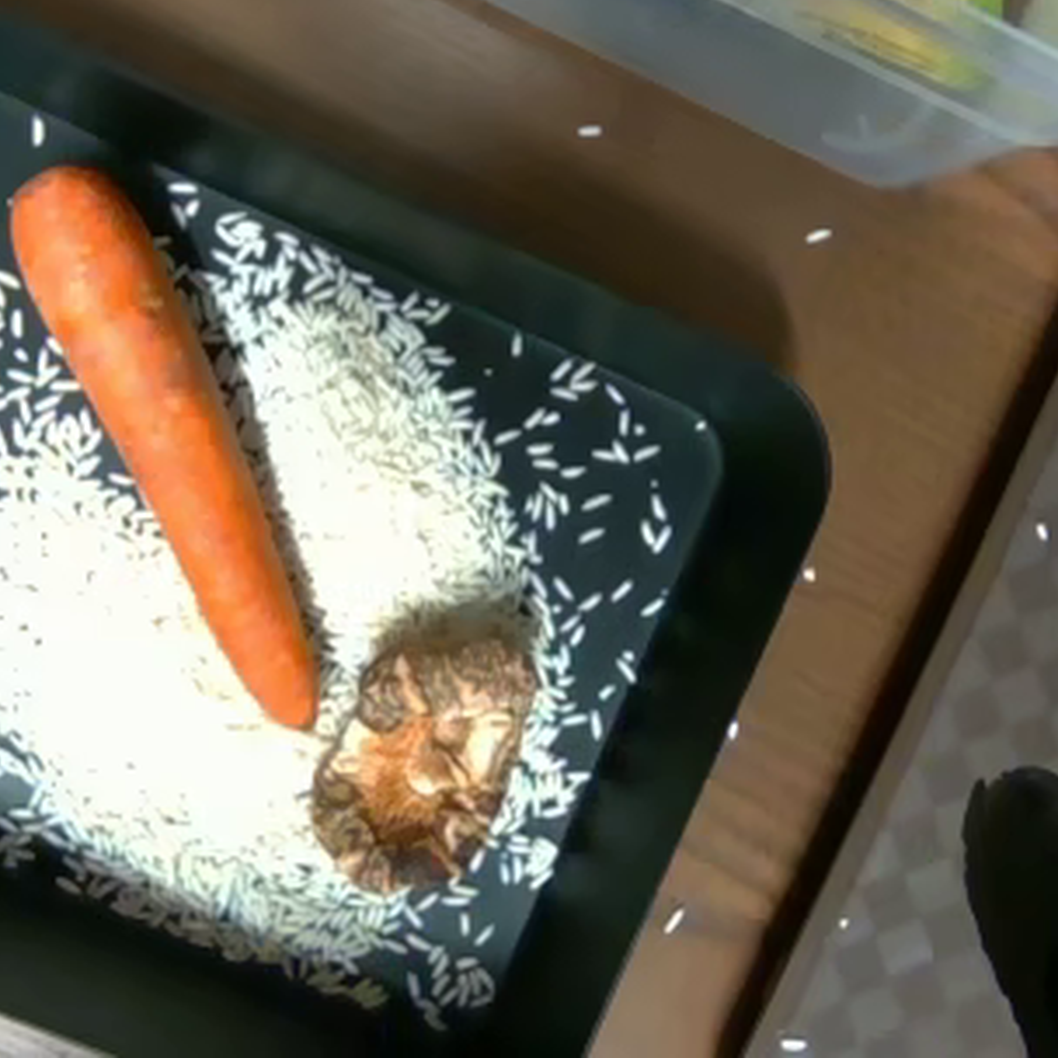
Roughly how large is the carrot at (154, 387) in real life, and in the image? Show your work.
Real span ~ 12.8 cm
Endpoints: (41, 174), (315, 687)
Apparent span = sqrt((315 - 41)**2 + (687 - 174)**2) = 582 px
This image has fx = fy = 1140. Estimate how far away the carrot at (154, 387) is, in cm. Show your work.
Distance from the camera = focal length * real span / apparent span = 1140 * 12.8 / 582 = 25.1 cm
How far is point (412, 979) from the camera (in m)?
0.273
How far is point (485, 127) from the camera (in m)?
0.278
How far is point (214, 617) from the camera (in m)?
0.254
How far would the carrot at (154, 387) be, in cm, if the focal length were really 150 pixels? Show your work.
Distance from the camera = focal length * real span / apparent span = 150 * 12.8 / 582 = 3.3 cm
